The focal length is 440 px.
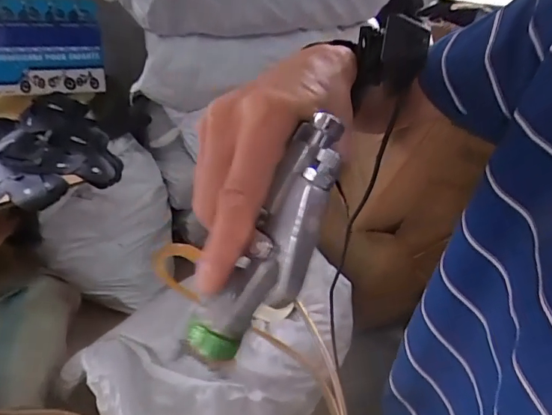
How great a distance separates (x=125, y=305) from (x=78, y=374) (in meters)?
0.363

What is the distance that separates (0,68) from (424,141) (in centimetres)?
155.7

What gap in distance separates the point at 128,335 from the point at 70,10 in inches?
47.66

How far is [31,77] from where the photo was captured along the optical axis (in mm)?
1717

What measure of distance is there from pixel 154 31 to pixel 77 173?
56.5cm

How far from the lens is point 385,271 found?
4.871 feet

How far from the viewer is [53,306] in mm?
1418

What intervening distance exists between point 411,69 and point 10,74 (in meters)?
1.823

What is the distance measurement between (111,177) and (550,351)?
1.189 metres

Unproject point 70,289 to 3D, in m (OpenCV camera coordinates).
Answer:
(-0.711, 0.283, 1.536)

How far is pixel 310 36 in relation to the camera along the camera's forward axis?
5.627ft

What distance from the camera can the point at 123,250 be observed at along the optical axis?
1.636m

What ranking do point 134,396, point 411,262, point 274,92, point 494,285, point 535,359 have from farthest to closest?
point 411,262
point 134,396
point 494,285
point 535,359
point 274,92

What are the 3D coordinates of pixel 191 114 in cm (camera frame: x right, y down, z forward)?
(-31.8, -34.9, 166.3)

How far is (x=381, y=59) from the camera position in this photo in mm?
297

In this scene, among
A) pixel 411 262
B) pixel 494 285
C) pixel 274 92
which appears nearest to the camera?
pixel 274 92

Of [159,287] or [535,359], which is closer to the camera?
[535,359]

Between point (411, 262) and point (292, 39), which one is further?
point (292, 39)

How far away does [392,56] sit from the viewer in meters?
0.293

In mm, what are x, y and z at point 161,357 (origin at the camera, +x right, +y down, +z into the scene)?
(-333, 435, 1288)

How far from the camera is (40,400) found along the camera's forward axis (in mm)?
1240

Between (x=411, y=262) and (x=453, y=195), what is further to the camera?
(x=411, y=262)

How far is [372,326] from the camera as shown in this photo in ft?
5.176
